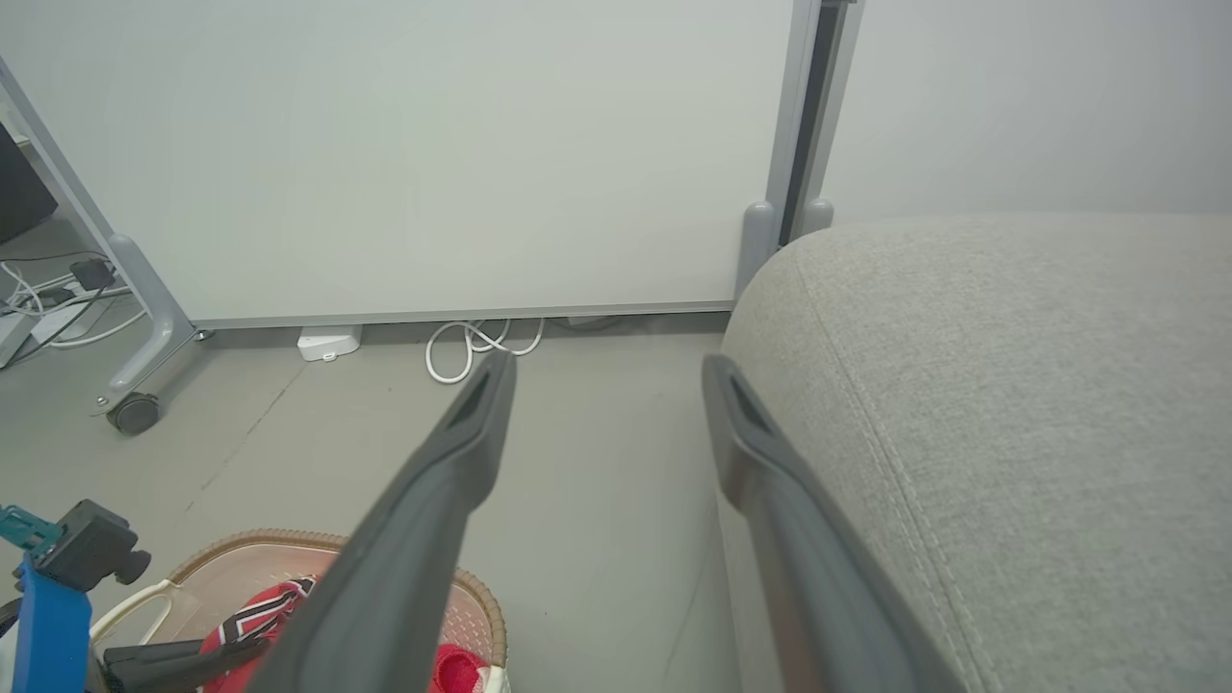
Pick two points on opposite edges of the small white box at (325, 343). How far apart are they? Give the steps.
Physical size ≈ 9.9 cm
Endpoints: (297, 344), (359, 342)
Apparent size = sqrt((359 - 297)^2 + (344 - 342)^2) = 62 px
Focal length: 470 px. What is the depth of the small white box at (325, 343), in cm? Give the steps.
Depth = focal length * physical size / apparent size = 470 * 9.9 / 62 = 75.0 cm
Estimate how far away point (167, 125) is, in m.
0.57
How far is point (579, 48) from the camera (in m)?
0.52
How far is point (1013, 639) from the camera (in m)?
0.14
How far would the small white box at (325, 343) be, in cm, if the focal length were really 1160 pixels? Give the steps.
Depth = focal length * physical size / apparent size = 1160 * 9.9 / 62 = 185.2 cm
